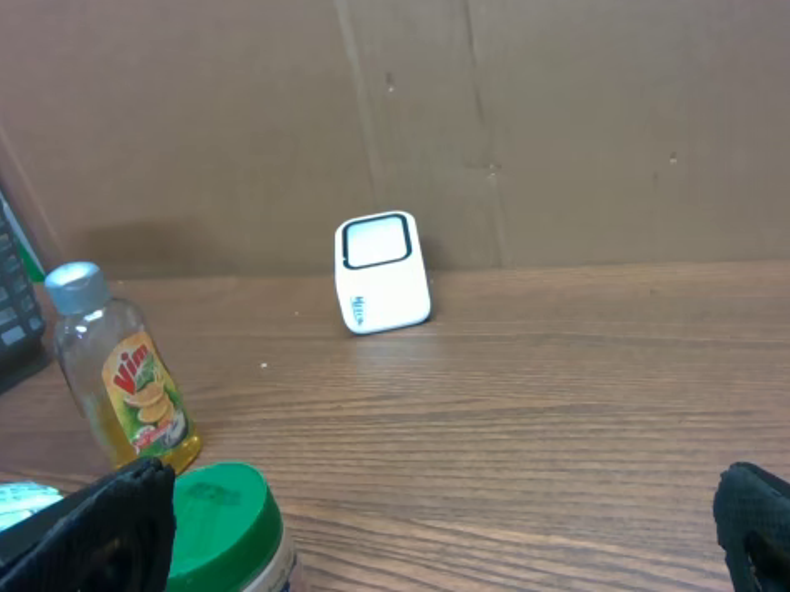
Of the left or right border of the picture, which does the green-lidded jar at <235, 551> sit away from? right
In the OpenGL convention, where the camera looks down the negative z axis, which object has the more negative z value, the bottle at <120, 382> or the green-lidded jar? the bottle
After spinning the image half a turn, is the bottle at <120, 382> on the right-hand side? yes
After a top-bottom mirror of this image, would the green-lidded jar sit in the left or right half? left
